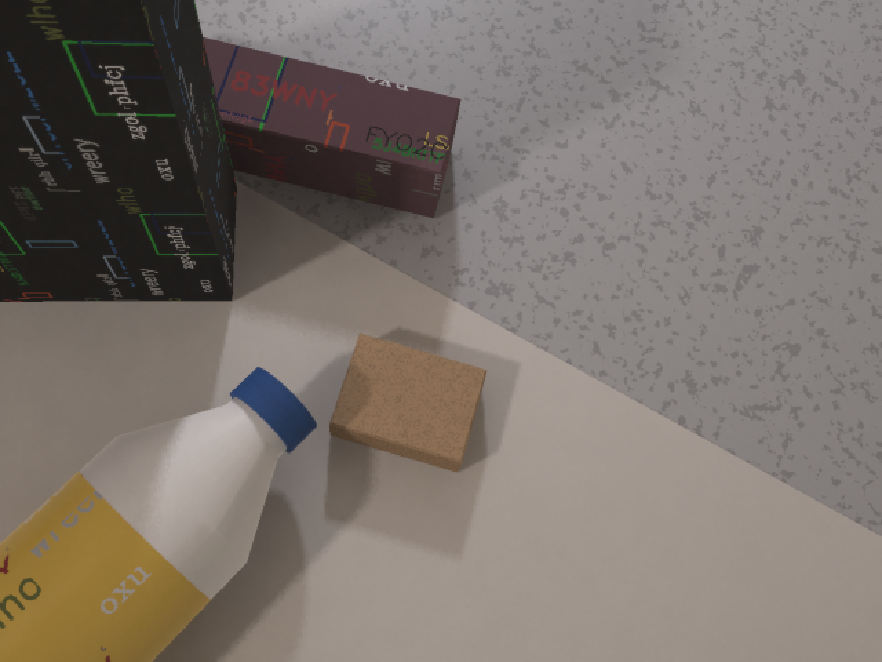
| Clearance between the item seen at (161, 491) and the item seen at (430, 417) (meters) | 0.008 |
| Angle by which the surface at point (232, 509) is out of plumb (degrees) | 38 |
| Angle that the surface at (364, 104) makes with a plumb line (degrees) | 90 |
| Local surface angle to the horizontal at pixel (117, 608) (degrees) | 34 |
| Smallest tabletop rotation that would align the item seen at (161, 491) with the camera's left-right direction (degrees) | 48 |
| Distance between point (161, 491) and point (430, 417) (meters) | 0.104 |
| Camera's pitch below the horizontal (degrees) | 69 |
